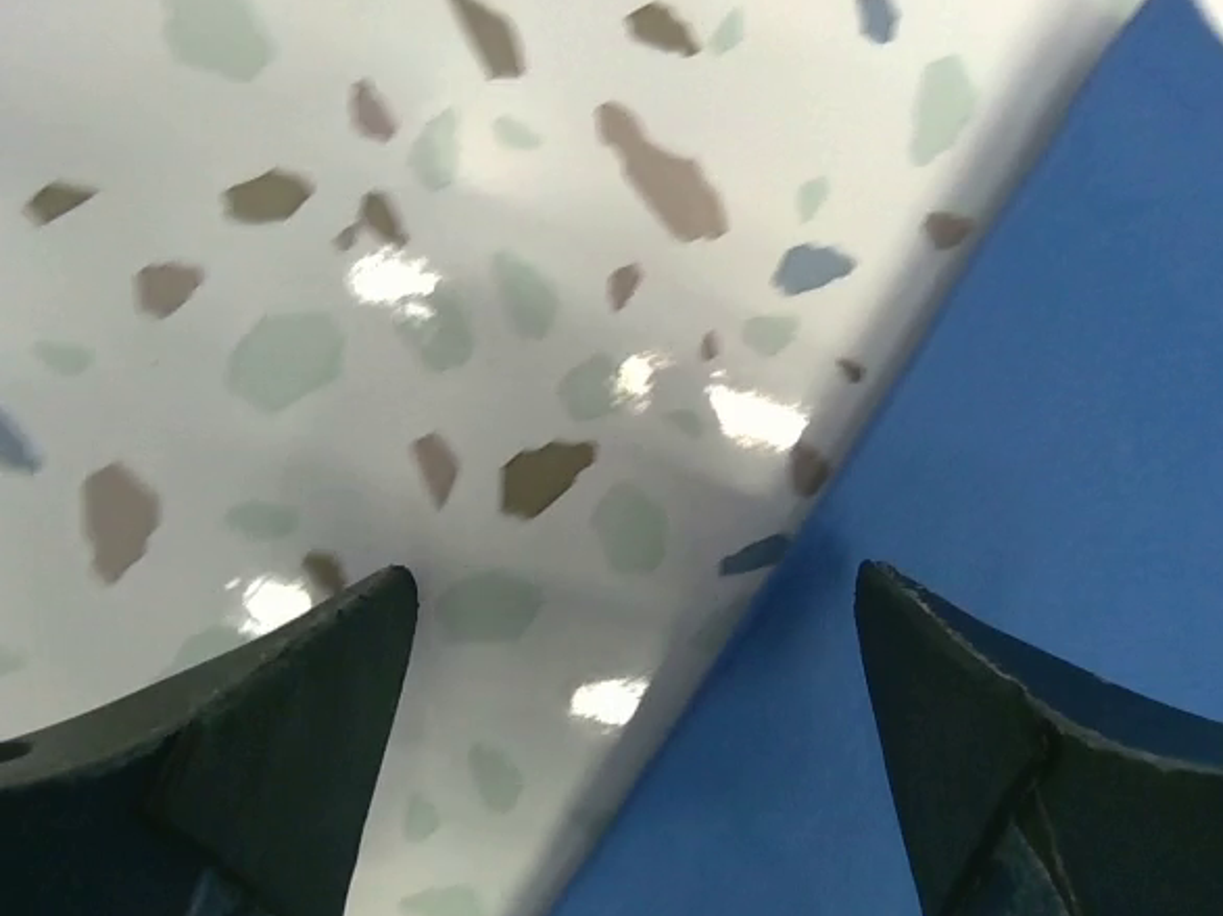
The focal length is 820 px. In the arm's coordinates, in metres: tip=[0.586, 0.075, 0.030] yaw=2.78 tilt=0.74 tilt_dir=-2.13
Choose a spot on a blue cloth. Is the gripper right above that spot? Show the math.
Blue cloth: pixel (1096, 460)
Spot straight below the gripper: (631, 564)
Error right in the image ≈ 0.098 m
Error up in the image ≈ 0.019 m
Image right, in the arm's axes = (cos(yaw), sin(yaw)) = (cos(2.78), sin(2.78)) = (-0.935, 0.354)
Image up, in the arm's axes = (-sin(yaw), cos(yaw)) = (-0.354, -0.935)
Move = error right * image right + error up * image up = 0.098 * (-0.935, 0.354) + 0.019 * (-0.354, -0.935) = (-0.098, 0.017) m
Target = tip + move = (0.586, 0.075) + (-0.098, 0.017) = (0.488, 0.092) m
Distance to move = sqrt((-0.098)^2 + 0.017^2) = 0.099 m
Lined up (within 0.02 m)? 0.099 >= 0.02, so no
